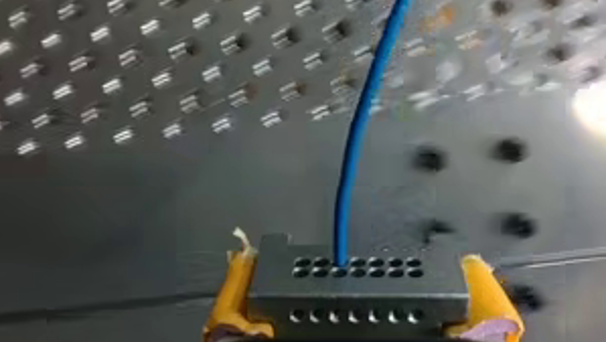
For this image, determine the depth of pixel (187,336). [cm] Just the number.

25.6

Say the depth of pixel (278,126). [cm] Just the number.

24.1

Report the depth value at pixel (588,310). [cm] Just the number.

23.5

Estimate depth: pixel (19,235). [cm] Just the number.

25.9

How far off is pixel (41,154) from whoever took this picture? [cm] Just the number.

25.3

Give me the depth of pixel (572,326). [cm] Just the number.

23.7

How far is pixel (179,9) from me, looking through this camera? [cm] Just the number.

24.0

